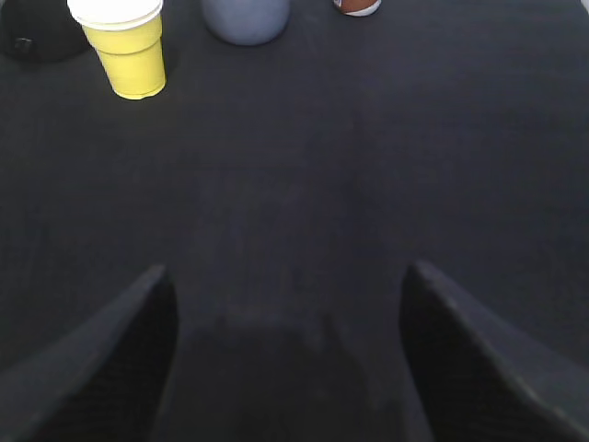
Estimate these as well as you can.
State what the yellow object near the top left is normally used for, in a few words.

Holding drinks

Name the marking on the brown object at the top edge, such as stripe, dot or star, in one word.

Stripe

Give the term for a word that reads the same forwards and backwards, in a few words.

A palindrome

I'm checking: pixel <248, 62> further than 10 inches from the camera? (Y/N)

Y

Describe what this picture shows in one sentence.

A yellow cup with a white rim, a rounded grey-blue object, a dark object and part of a brown and white object sit along the far side of a black surface, with blurry dark gripper fingers in the foreground.

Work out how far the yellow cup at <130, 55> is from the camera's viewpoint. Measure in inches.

14.1 inches

